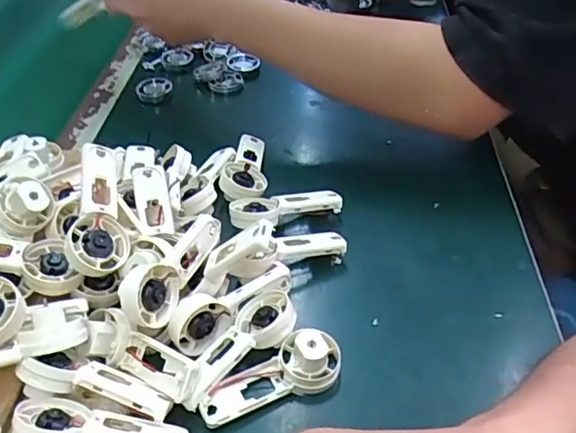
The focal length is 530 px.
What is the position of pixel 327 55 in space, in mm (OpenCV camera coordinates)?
(33, -136, 449)

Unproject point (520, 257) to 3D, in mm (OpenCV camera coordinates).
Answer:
(180, 32, 414)

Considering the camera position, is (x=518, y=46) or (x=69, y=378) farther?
(x=518, y=46)

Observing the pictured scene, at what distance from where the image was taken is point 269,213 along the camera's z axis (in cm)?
41.2

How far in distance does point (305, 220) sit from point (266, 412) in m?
0.17

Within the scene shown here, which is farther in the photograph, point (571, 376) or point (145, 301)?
point (145, 301)

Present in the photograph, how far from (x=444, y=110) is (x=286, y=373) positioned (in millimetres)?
250

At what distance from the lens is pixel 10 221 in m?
0.35

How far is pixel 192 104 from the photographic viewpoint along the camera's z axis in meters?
0.60

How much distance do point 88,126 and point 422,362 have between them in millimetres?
407

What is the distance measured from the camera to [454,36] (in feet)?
1.34

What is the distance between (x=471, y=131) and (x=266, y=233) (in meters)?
0.23

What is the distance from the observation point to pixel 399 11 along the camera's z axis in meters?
0.77

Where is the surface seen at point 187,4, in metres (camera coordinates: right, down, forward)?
(-0.091, -0.194, 0.486)

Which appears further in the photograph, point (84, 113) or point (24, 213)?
point (84, 113)

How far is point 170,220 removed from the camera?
390 mm

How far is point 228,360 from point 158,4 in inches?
13.80

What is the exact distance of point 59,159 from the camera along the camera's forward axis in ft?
1.58

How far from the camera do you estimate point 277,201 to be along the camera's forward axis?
43.3cm

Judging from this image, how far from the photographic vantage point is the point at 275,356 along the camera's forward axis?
34.6 cm

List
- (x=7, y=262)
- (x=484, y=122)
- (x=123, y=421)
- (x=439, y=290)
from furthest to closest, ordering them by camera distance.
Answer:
(x=484, y=122), (x=439, y=290), (x=7, y=262), (x=123, y=421)

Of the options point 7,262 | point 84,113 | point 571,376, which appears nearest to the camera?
point 571,376

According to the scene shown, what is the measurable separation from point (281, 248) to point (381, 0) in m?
0.49
